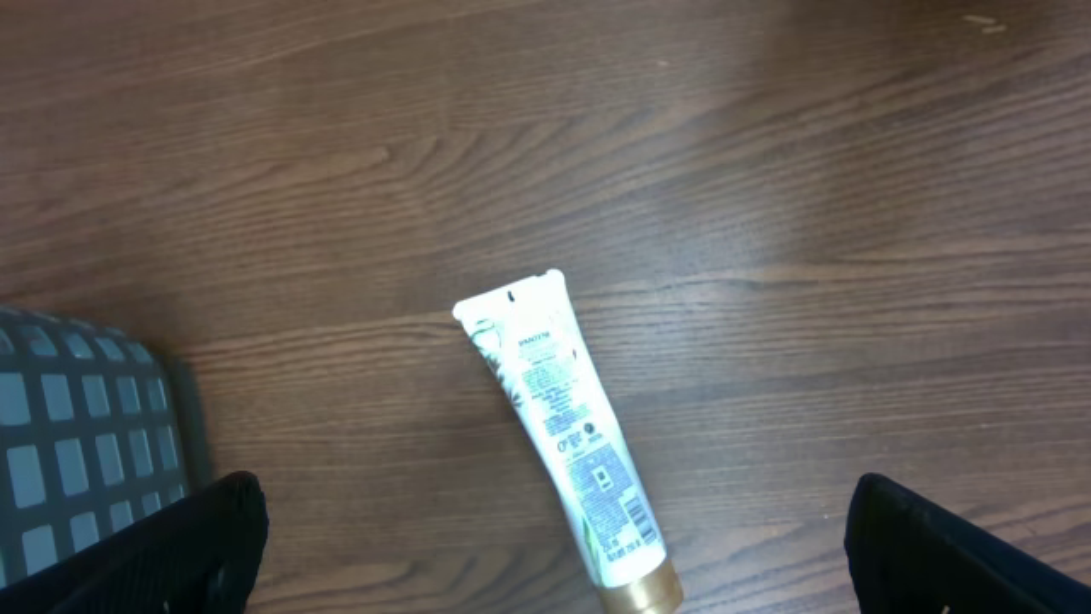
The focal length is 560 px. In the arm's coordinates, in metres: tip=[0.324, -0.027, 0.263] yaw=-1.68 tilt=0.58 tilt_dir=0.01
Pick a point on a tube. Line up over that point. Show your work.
Tube: at (517, 321)
Spot straight below the gripper: (578, 412)
Offset right in the image ~ -0.039 m
Offset up in the image ~ 0.056 m
Image right, in the arm's axes = (cos(yaw), sin(yaw)) = (cos(-1.68), sin(-1.68)) = (-0.109, -0.994)
Image up, in the arm's axes = (-sin(yaw), cos(yaw)) = (0.994, -0.109)
Move = offset right * image right + offset up * image up = -0.039 * (-0.109, -0.994) + 0.056 * (0.994, -0.109) = (0.060, 0.033) m
Goal = tip + move = (0.324, -0.027) + (0.060, 0.033) = (0.384, 0.006) m
Length of the move = sqrt(0.060**2 + 0.033**2) = 0.068 m
Lined up to begin with (within 0.02 m)? 0.068 >= 0.02, so no
